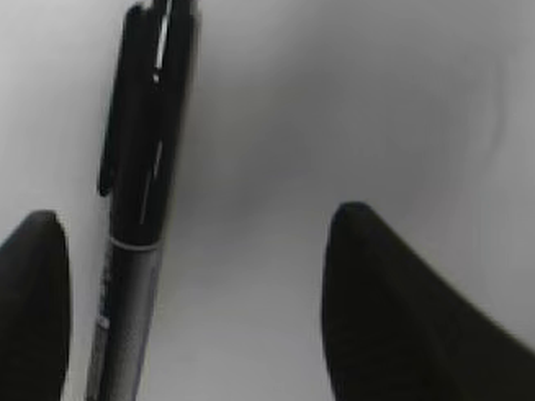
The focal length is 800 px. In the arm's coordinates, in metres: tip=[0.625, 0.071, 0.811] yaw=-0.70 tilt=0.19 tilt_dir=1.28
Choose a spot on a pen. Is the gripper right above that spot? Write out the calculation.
Pen: pixel (154, 67)
Going straight down, the gripper lands at: (209, 180)
Gap right in the picture ≈ -0.010 m
Gap up in the picture ≈ 0.024 m
Picture right, in the arm's axes = (cos(yaw), sin(yaw)) = (cos(-0.70), sin(-0.70)) = (0.765, -0.644)
Picture up, in the arm's axes = (-sin(yaw), cos(yaw)) = (0.644, 0.765)
Move = gap right × picture right + gap up × picture up = -0.010 × (0.765, -0.644) + 0.024 × (0.644, 0.765) = (0.008, 0.025) m
New position = tip + move = (0.625, 0.071) + (0.008, 0.025) = (0.633, 0.096) m
Length of the move = √(0.008² + 0.025²) = 0.026 m
Lined up (within 0.02 m)? 0.026 ≥ 0.02, so no
